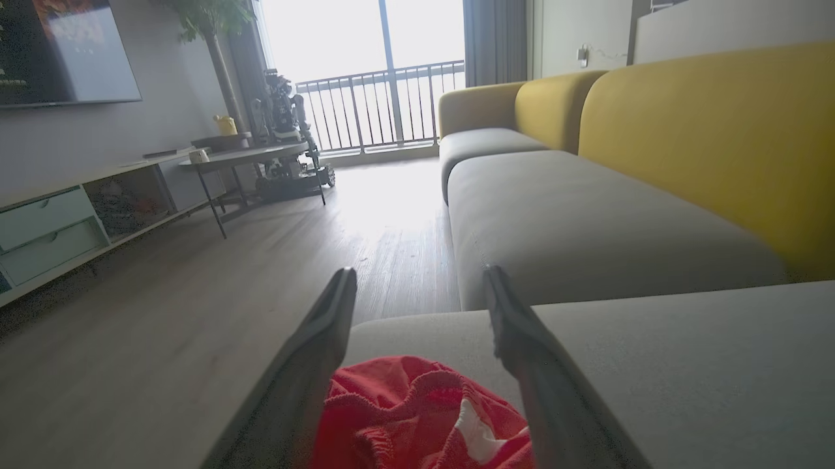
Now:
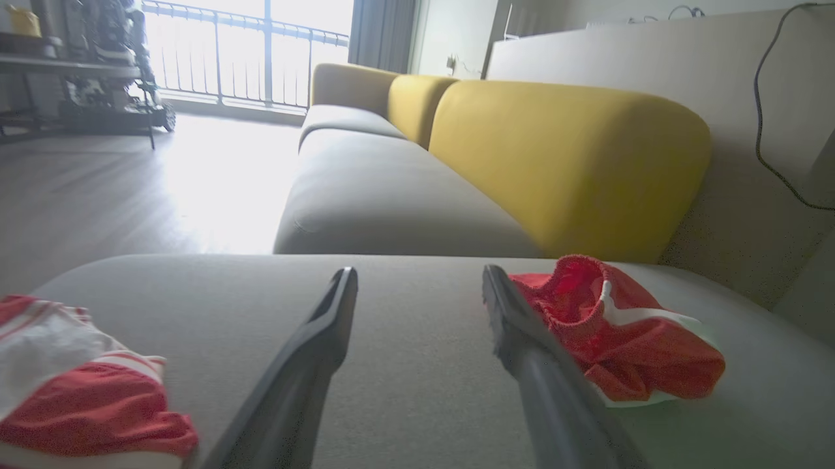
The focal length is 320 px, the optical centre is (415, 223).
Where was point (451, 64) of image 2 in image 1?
[584, 55]
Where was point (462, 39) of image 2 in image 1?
[593, 25]
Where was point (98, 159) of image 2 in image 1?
[290, 219]
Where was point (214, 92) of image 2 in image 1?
[357, 145]
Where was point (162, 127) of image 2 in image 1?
[326, 185]
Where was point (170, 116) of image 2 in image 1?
[331, 174]
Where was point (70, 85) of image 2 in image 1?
[260, 165]
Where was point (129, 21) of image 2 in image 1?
[293, 104]
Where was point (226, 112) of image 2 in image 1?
[368, 159]
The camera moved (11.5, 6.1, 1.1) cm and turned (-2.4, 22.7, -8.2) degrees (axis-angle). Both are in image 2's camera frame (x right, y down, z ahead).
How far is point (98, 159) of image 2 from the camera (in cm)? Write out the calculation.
In image 1: (290, 219)
Lens distortion: too large to triangulate
Estimated depth ≈ 160.3 cm
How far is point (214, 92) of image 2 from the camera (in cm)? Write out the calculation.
In image 1: (357, 145)
Lens distortion: small
Corrected for the turn = (357, 145) rotated by (2.4, -22.7, 8.2) degrees = (222, 97)
Shift in x = 222 − 214 = 8 px, too small to triangulate
Estimated depth ≈ 309.7 cm
